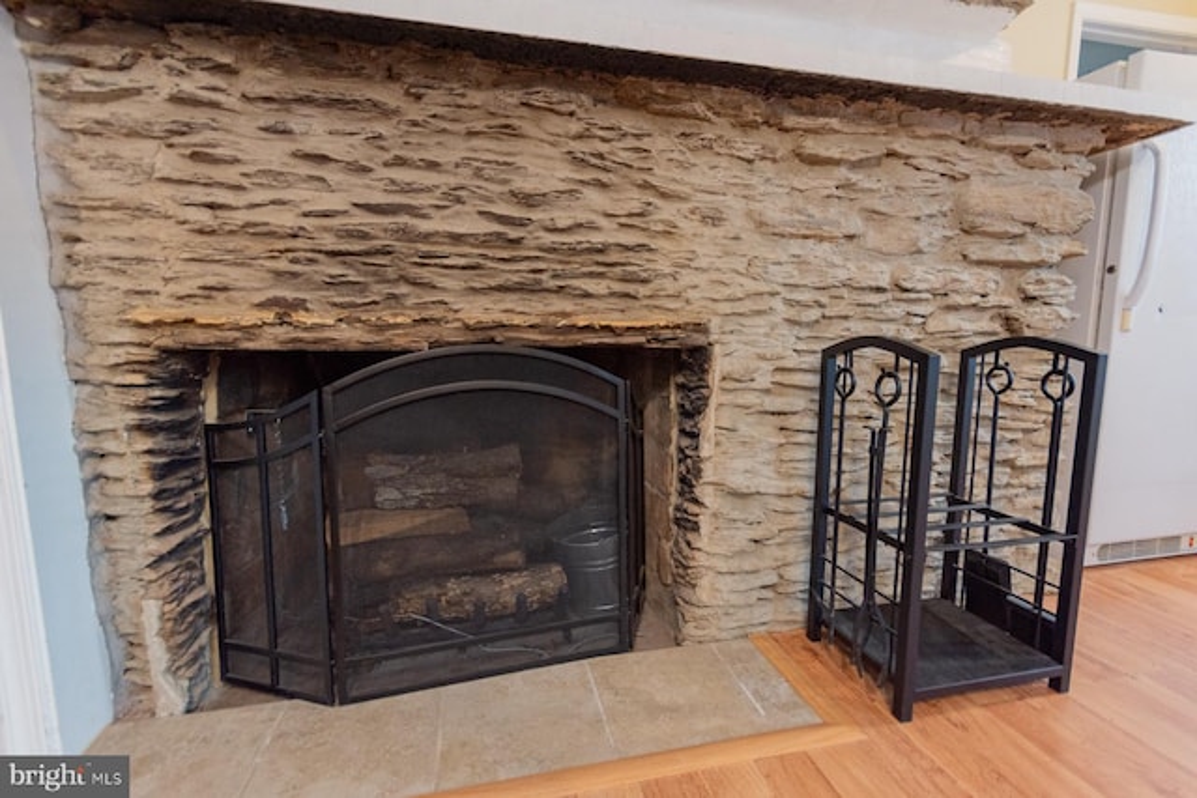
Between the beige tile near (676, 699) and the log near (429, 557), what's the distance? (in cm) -> Just about 55 centimetres.
Between the black metal fireplace screen near (427, 526) and the firebox opening near (475, 514), what's the distance? (in cm) -> Just about 10 centimetres.
Between the point at (446, 427) and the point at (174, 6), what's the distance? (in cm) -> Just about 81 centimetres.
Between the point at (941, 223) and the point at (143, 619), what's the distance? (in cm) -> Just about 173 centimetres.
Camera-to-beige tile near (676, 699) range? (in cm) -> Roughly 127 centimetres from the viewpoint.
What's the camera depth reading for the log near (429, 557)? (in cm) -> I'd estimate 134 centimetres.
Quick one: the point at (941, 223) nearer the lens than the point at (174, 6)? Yes or no? -> No.
Can you tell how far the black metal fireplace screen near (427, 526) is from the camera? (in cm) -> The camera is 134 centimetres from the black metal fireplace screen near (427, 526).
